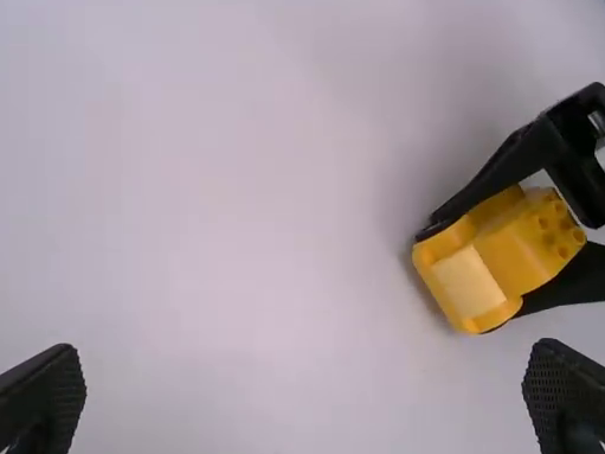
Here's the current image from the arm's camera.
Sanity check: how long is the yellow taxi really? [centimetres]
about 7.8 cm
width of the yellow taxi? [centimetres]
about 5.0 cm
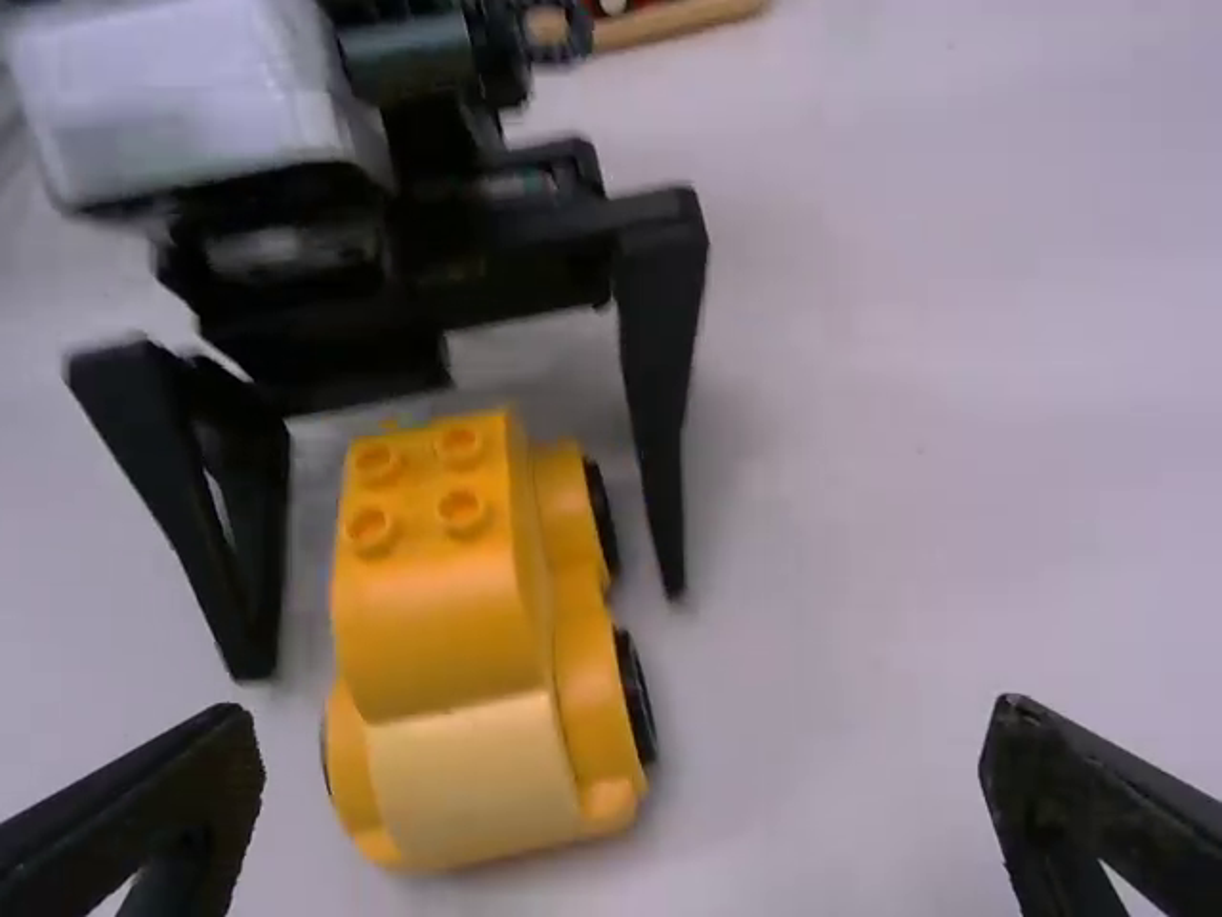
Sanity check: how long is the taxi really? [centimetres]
about 8.1 cm
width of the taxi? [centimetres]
about 5.1 cm
